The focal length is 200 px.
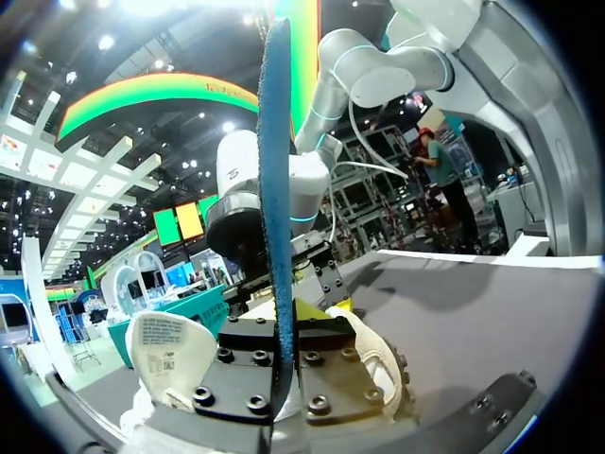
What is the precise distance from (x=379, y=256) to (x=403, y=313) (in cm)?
50.6

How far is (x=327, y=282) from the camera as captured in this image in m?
0.179

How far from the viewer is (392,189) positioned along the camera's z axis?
8.023 ft

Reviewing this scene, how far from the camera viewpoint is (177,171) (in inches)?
224.64

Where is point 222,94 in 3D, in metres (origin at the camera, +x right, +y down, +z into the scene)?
(-1.663, -3.005, 3.611)

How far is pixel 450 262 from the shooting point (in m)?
0.327

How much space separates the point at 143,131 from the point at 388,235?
5947 millimetres

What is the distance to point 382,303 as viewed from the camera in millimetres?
335

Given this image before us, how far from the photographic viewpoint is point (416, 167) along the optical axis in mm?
2250

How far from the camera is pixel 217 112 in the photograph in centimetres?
441.9

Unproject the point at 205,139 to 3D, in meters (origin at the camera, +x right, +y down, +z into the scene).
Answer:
(-2.686, -2.586, 5.142)

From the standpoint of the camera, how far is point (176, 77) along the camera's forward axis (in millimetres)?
2626

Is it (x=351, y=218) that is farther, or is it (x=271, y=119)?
(x=351, y=218)

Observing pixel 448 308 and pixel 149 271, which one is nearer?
pixel 448 308

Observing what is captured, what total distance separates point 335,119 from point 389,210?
2.205m

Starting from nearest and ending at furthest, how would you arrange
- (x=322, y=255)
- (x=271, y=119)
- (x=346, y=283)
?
(x=271, y=119) → (x=322, y=255) → (x=346, y=283)

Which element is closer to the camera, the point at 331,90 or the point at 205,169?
the point at 331,90

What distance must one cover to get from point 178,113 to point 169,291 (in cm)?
476.2

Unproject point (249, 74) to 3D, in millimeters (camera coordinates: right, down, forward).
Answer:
(-1163, -3788, 3836)

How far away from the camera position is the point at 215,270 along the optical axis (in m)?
6.126

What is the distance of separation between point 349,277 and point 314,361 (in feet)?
2.052

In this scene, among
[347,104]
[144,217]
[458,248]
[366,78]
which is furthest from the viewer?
[144,217]

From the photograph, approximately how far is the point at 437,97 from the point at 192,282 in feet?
20.923
